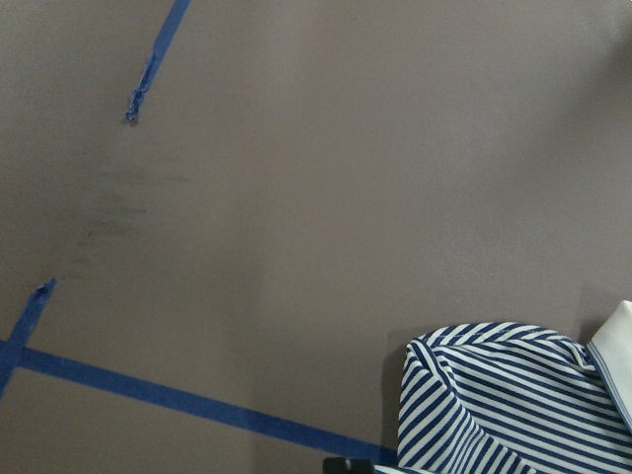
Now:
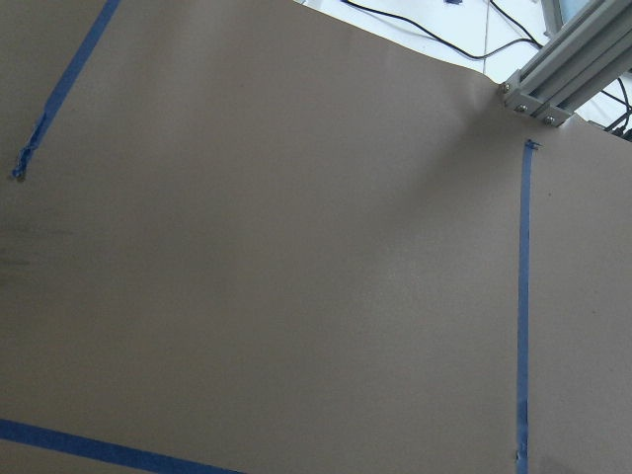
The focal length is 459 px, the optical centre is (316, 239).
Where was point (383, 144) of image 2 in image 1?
[516, 81]
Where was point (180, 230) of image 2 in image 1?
[298, 177]
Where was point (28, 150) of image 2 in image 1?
[139, 93]
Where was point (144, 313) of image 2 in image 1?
[266, 266]
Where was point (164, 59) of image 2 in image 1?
out of view
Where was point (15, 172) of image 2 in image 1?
[128, 115]
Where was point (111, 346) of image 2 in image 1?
[233, 299]
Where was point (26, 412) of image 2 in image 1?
[151, 366]
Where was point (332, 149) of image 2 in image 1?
[458, 87]
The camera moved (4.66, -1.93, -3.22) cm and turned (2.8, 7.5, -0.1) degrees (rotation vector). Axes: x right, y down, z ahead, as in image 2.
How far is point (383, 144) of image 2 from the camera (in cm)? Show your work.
Match in image 1: (516, 81)
Lens distortion: small
Corrected for the turn = (516, 81) rotated by (-2.8, -7.5, 0.1) degrees = (446, 113)
Shift in x = 446 - 383 = 63 px
Pixels from centre = 446 - 316 = 130 px
Depth = (focal length * move right - pixels from centre * move ahead) / shift = (459 * 4.66 - 130 * (-3.22)) / 63 = (2138.94 - (-418.6)) / 63 = 2557.54 / 63 = 40.6 cm
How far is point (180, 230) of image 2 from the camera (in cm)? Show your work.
Match in image 1: (298, 177)
Lens distortion: small
Corrected for the turn = (298, 177) rotated by (-2.8, -7.5, 0.1) degrees = (238, 199)
Shift in x = 238 - 180 = 58 px
Pixels from centre = 238 - 316 = -78 px
Depth = (focal length * move right - pixels from centre * move ahead) / shift = (459 * 4.66 - (-78) * (-3.22)) / 58 = (2138.94 - 251.16) / 58 = 1887.78 / 58 = 32.5 cm
